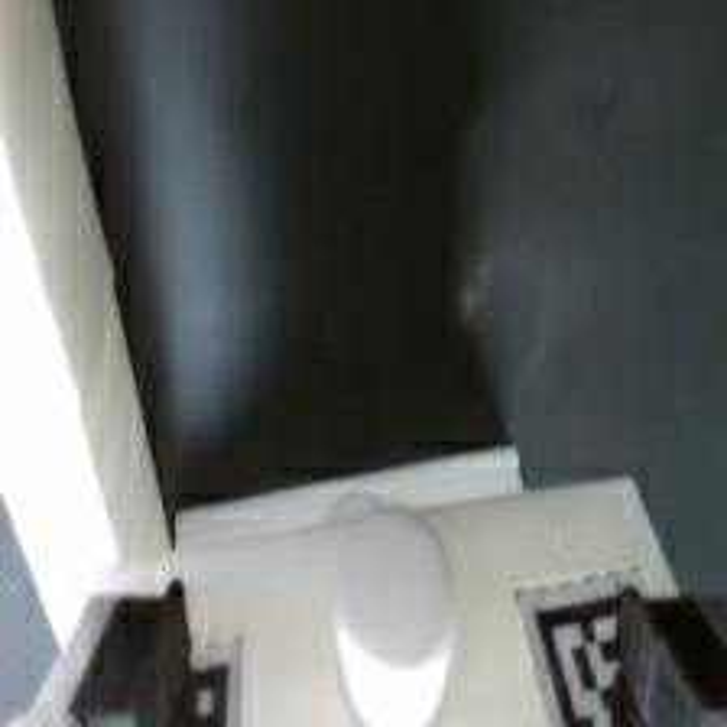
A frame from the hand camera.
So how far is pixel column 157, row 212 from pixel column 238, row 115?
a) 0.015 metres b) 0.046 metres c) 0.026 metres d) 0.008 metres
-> c)
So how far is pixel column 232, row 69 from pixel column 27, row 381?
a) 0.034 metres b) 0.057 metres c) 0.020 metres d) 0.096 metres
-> b)
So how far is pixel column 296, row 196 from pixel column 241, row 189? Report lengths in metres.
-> 0.014 metres
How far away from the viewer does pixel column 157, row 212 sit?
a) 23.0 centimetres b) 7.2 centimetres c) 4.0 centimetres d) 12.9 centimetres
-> d)
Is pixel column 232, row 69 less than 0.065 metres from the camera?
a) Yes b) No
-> b)
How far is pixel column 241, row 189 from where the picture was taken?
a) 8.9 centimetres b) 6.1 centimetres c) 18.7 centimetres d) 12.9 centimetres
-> d)
